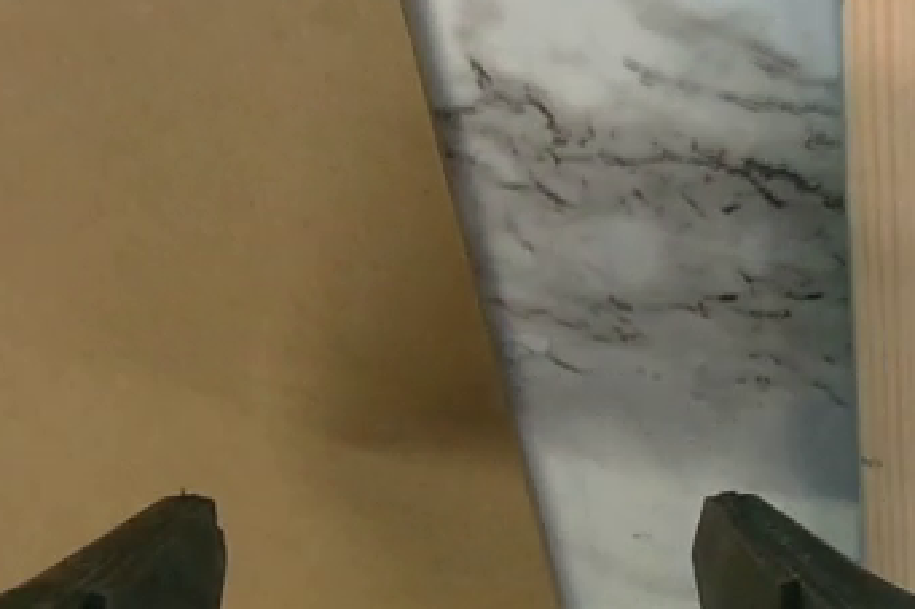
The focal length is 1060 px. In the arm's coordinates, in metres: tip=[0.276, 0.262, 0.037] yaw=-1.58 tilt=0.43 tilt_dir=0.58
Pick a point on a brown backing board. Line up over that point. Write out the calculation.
Brown backing board: at (46, 224)
Spot straight below the gripper: (499, 436)
Error right in the picture ≈ -0.073 m
Error up in the picture ≈ 0.030 m
Picture right, in the arm's axes = (cos(yaw), sin(yaw)) = (cos(-1.58), sin(-1.58)) = (-0.009, -1.000)
Picture up, in the arm's axes = (-sin(yaw), cos(yaw)) = (1.000, -0.009)
Move = error right * picture right + error up * picture up = -0.073 * (-0.009, -1.000) + 0.030 * (1.000, -0.009) = (0.031, 0.073) m
New position = tip + move = (0.276, 0.262) + (0.031, 0.073) = (0.307, 0.335) m
Length of the move = sqrt(0.031^2 + 0.073^2) = 0.079 m
Lined up before the move (within 0.02 m)? 0.079 >= 0.02, so no
